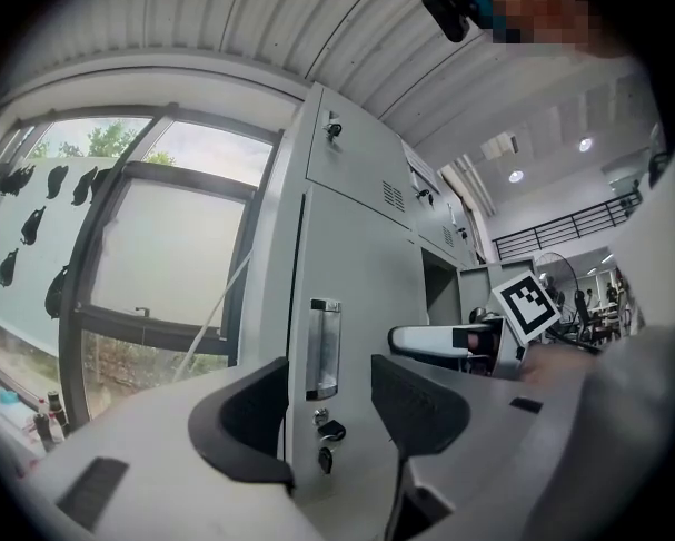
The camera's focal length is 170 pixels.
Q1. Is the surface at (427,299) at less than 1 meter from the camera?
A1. yes

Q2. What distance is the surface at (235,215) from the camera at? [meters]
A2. 0.810 meters

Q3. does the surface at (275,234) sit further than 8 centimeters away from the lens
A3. yes

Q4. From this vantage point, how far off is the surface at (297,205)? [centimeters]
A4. 21.3 centimeters

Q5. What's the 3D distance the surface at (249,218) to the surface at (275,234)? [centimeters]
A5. 81.9 centimeters

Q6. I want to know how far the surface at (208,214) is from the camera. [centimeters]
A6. 72.9 centimeters

